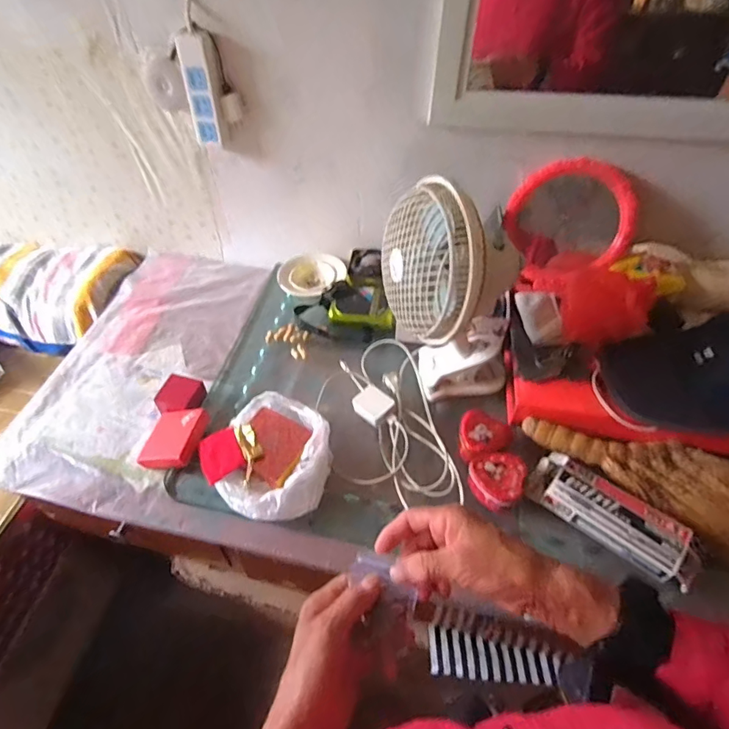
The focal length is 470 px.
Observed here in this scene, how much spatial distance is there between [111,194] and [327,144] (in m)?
0.510

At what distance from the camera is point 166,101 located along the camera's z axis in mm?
796

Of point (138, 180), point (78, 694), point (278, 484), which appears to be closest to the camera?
point (278, 484)

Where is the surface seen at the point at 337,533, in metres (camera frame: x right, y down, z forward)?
(-0.041, 0.230, 0.643)

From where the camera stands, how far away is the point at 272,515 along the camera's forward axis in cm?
62.5

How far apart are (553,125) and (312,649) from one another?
0.774 meters

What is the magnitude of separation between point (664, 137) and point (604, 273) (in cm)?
22.3

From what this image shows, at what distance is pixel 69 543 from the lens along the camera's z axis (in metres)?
0.946

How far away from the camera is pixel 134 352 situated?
2.832 ft

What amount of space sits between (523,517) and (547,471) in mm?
72

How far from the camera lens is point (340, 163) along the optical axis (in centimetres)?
86.2

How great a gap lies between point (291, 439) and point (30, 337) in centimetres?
76.6

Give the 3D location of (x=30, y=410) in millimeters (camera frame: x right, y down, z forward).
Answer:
(-587, 80, 776)

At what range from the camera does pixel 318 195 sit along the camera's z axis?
0.908 m

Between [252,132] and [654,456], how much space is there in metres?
0.818

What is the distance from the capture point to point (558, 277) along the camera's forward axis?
2.831ft

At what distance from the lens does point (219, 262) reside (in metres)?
1.043

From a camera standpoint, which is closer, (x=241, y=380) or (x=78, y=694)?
(x=241, y=380)

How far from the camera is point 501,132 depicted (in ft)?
2.509

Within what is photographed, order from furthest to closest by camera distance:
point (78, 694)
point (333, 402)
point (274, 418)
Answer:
point (78, 694)
point (333, 402)
point (274, 418)

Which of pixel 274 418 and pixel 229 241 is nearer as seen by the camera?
pixel 274 418

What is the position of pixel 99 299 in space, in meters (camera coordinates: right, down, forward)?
(-0.570, -0.140, 0.962)

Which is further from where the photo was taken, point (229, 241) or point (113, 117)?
point (229, 241)
